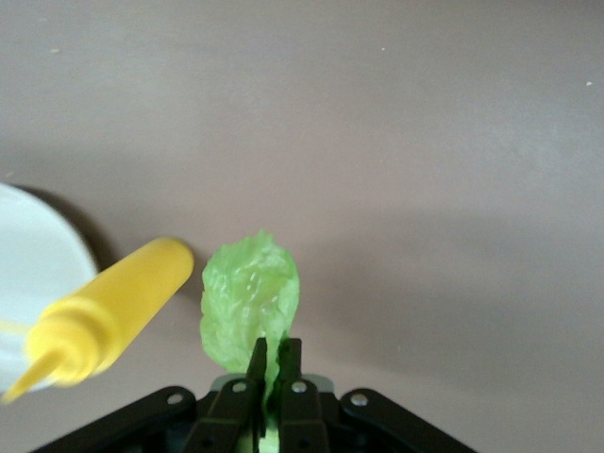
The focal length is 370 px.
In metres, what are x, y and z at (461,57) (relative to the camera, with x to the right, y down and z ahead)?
(0.123, -0.134, 0.284)

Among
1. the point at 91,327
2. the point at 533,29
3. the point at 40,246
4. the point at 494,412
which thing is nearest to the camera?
the point at 91,327

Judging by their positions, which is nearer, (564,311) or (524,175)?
(524,175)

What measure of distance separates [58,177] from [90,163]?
0.105 feet

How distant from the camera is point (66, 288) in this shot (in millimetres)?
329

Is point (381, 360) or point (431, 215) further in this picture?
point (381, 360)

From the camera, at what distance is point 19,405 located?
370mm

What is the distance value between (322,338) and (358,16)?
10.78 inches

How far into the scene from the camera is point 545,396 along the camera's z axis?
34.9 cm

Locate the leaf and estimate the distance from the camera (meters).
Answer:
(249, 304), 0.163 meters

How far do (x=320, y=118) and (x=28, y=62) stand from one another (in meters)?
0.242

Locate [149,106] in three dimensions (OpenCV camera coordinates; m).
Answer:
(-0.128, -0.101, 0.300)

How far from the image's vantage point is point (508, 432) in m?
0.359

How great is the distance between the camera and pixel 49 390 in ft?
1.198

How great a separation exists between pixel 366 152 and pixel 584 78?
7.04 inches

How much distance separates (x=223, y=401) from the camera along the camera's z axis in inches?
4.34

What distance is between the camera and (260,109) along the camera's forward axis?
0.297 meters

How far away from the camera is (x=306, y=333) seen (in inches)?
13.34
